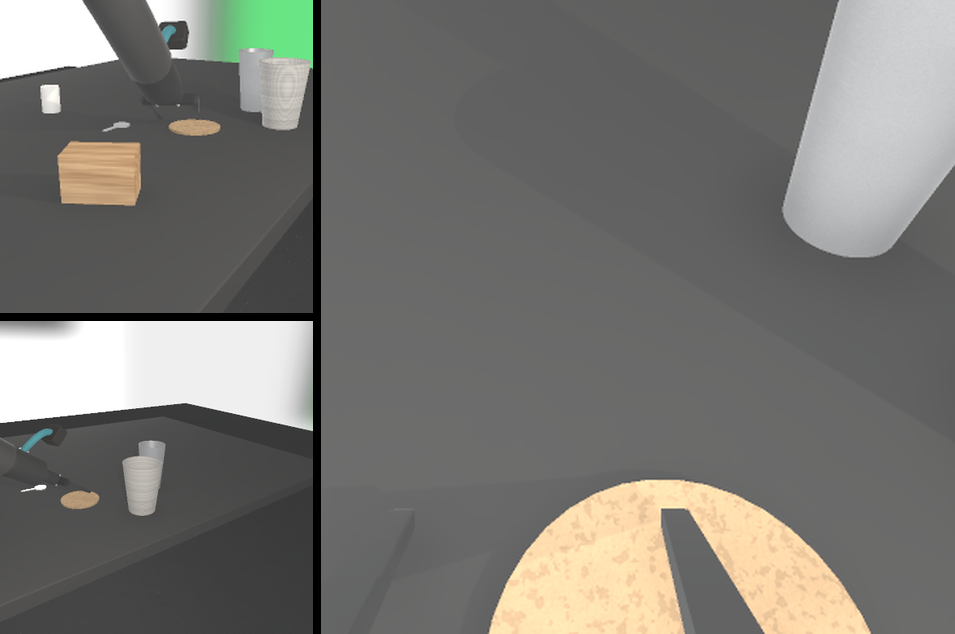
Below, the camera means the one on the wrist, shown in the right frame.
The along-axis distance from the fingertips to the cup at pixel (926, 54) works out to 0.04 metres.
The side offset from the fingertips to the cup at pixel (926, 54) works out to 0.11 metres right.
